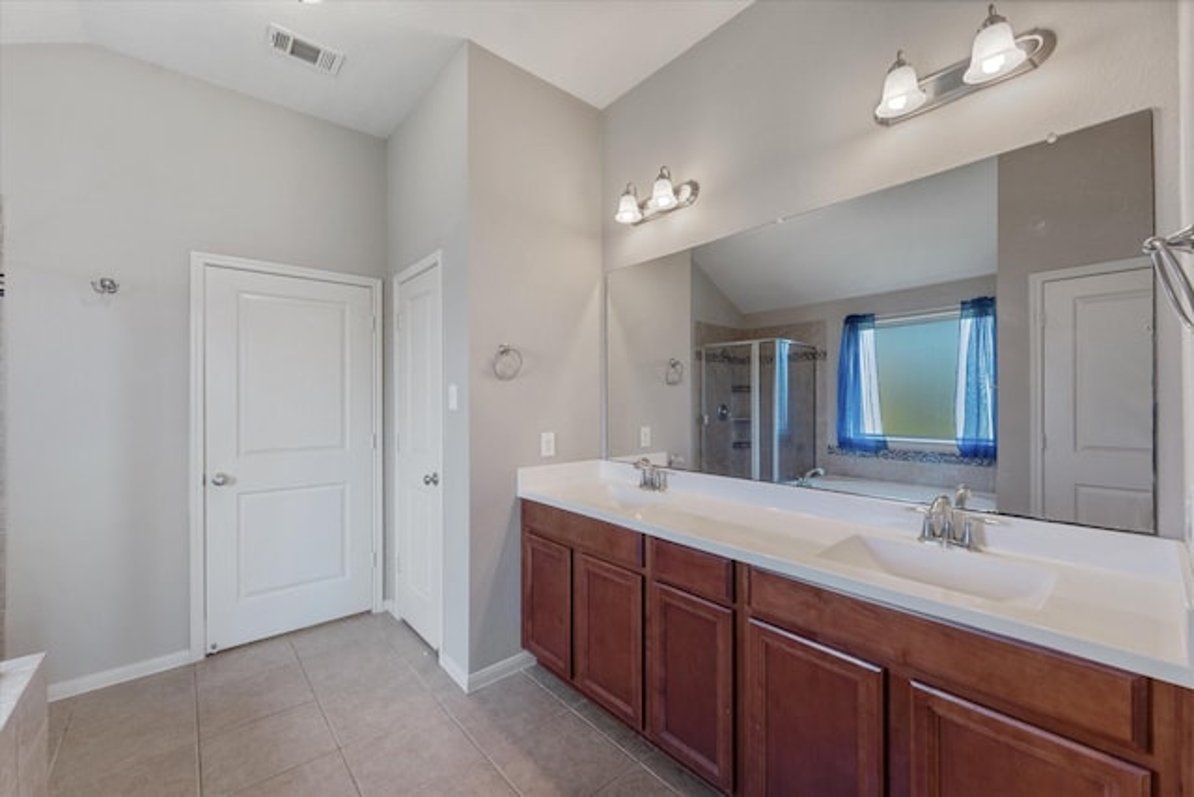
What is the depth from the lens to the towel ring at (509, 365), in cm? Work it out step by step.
Edge pixels: (507, 344), (507, 381)
True span across the line of sight ≈ 17.7 cm
Span in the image = 381 - 344 = 37 px
Focal length ≈ 500 px
Distance = focal length · true span / span in the image = 500 · 17.7 / 37 = 239.2 cm
